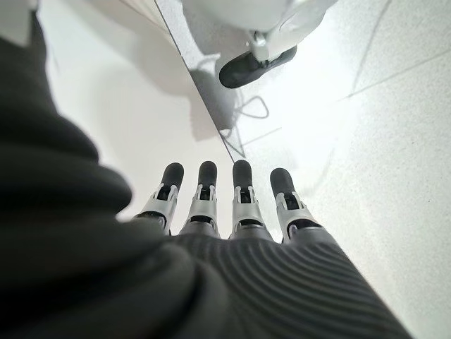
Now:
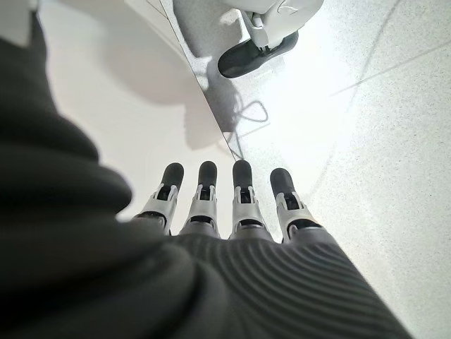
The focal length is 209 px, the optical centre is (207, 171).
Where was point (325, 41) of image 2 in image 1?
[323, 52]
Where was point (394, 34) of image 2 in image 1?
[391, 44]
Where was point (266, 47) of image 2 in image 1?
[266, 61]
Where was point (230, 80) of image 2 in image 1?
[231, 90]
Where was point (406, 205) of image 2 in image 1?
[405, 211]
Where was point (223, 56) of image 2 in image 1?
[223, 68]
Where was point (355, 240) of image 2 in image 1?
[355, 245]
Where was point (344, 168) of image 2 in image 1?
[343, 175]
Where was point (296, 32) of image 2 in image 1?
[295, 46]
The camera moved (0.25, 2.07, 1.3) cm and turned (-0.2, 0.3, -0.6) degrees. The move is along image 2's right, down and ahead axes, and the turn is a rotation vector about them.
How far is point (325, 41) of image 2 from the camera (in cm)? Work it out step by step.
In image 1: (323, 52)
Lens distortion: small
Without the rotation = (323, 52) rotated by (0.2, -0.3, 0.6) degrees = (323, 53)
Disparity in y = 53 - 41 = 12 px
Pixels from centre = 53 - 171 = -118 px
Depth = (focal length * move down - pixels from centre * move ahead) / disparity = (209 * 2.07 - (-118) * 1.3) / 12 = (432.63 - (-153.4)) / 12 = 586.03 / 12 = 48.8 cm
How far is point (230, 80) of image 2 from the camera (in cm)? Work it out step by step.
In image 1: (231, 90)
Lens distortion: small
Without the rotation = (231, 90) rotated by (0.2, -0.3, 0.6) degrees = (231, 89)
Disparity in y = 89 - 80 = 9 px, too small to triangulate
Depth by eye: about 56.9 cm
